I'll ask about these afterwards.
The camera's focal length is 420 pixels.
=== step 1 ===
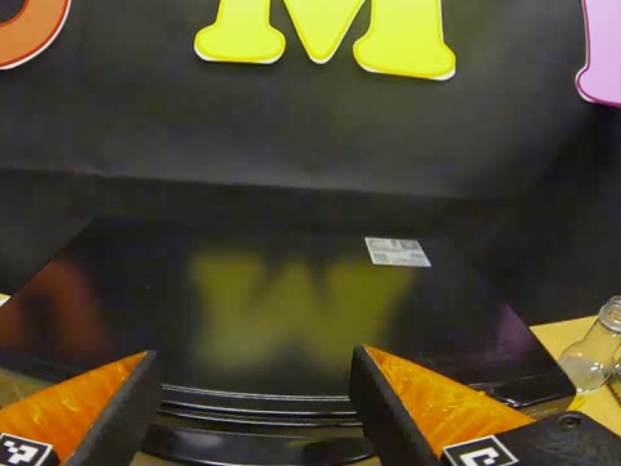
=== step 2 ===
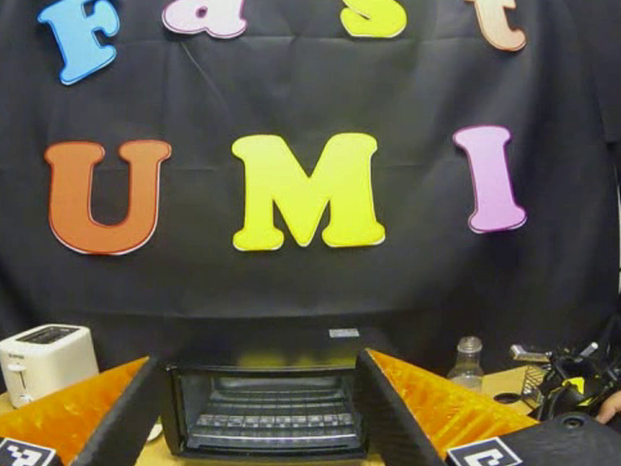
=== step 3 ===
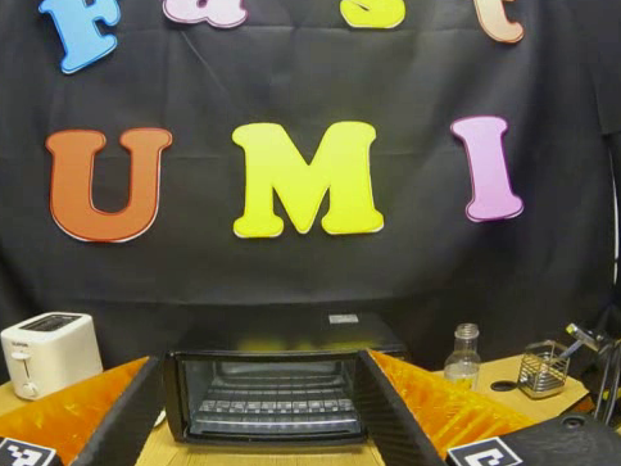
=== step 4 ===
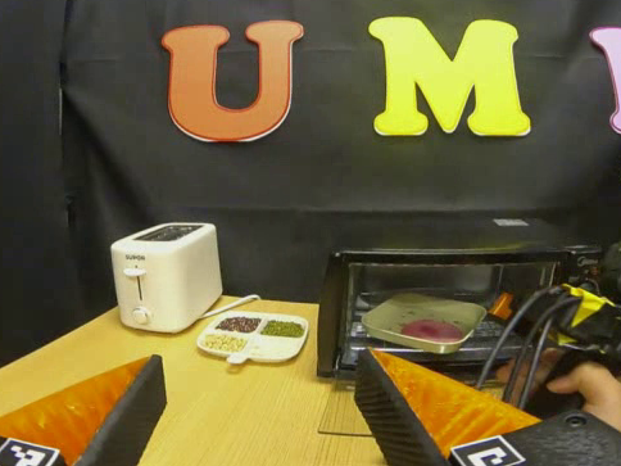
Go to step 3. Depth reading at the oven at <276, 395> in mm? Roughly 632 millimetres.
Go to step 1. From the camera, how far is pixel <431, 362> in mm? I'd say 182 millimetres.
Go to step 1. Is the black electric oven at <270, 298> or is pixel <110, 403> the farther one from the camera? The black electric oven at <270, 298>, by depth.
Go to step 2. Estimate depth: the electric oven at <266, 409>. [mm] Its depth is about 612 millimetres.
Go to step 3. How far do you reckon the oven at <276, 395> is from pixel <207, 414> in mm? roughly 123 millimetres
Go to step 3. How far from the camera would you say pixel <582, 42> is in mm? Around 907 millimetres.
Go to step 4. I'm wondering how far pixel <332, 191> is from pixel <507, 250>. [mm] Looks like 420 millimetres.
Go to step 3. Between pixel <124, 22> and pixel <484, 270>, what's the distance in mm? 1130 millimetres
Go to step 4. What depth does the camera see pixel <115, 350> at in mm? The depth is 521 millimetres.
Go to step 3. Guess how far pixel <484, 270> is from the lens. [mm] Somewhere near 899 millimetres.
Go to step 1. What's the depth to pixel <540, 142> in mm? Around 496 millimetres.
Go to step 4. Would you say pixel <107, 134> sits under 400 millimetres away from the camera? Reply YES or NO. NO
